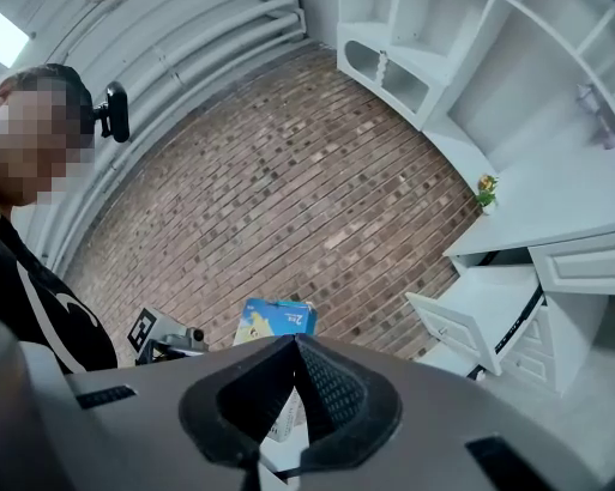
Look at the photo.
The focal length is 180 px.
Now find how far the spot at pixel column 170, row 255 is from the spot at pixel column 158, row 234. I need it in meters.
Approximately 0.189 m.
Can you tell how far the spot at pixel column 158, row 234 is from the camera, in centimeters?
The spot at pixel column 158, row 234 sits about 95.5 cm away.
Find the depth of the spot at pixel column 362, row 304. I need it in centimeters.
It's 81.3 cm away.
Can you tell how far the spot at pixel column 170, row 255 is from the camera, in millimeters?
It's about 928 mm away.
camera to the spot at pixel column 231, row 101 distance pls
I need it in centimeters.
103.9 cm.
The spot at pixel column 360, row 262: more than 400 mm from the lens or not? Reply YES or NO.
YES
